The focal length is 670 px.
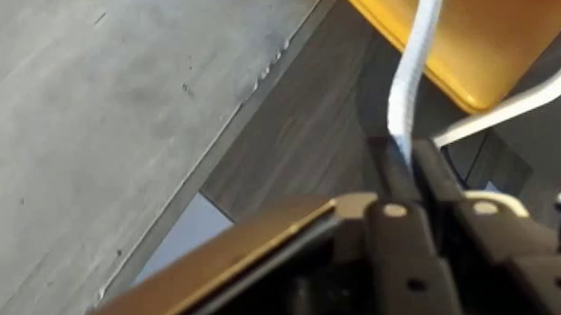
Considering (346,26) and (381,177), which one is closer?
(381,177)

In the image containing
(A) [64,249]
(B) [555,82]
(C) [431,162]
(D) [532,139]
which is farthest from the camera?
(D) [532,139]

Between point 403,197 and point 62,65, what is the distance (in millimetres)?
391

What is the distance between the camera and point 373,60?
1.55 metres

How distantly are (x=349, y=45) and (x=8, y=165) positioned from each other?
116.0 centimetres

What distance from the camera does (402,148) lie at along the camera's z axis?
6.26 inches

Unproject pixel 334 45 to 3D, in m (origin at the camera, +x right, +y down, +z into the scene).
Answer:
(0.122, -0.255, 1.506)

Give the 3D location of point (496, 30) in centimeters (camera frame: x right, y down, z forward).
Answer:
(17.8, -10.5, 54.4)

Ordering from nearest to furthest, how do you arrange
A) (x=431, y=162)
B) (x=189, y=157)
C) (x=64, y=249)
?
(x=431, y=162) < (x=64, y=249) < (x=189, y=157)

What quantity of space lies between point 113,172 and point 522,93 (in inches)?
26.32

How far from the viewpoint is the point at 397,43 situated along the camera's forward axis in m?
0.52

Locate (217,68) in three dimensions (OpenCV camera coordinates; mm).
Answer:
(-51, -73, 545)

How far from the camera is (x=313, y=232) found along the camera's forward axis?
11.8 cm

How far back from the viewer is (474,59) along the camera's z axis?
20.92 inches

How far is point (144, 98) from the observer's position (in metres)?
0.51

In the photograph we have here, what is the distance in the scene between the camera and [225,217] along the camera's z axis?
1.30 metres

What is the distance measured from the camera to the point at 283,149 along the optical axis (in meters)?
1.40

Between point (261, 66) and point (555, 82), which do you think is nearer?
point (261, 66)

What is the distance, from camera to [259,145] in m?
1.37

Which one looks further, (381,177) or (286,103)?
(286,103)

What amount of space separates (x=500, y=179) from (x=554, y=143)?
0.20 m

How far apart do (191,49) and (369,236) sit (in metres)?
0.43

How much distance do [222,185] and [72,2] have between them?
2.772 ft
